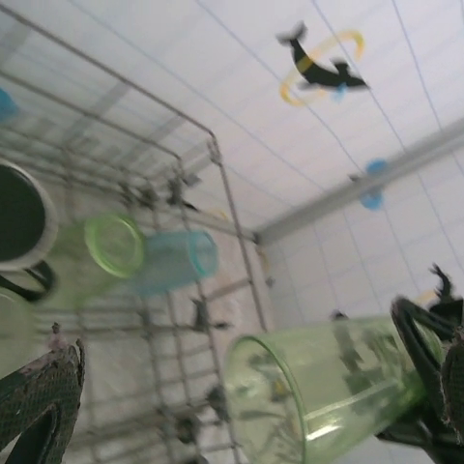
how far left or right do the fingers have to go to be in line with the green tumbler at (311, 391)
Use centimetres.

right: 2.7 cm

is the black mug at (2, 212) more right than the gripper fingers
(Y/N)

N

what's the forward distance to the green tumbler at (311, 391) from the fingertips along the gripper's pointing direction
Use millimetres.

69 mm

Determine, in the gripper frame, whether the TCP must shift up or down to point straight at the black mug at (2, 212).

down

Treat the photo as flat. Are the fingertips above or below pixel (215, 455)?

above

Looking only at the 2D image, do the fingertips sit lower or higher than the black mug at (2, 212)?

lower

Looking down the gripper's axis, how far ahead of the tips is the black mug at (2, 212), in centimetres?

17.2 cm

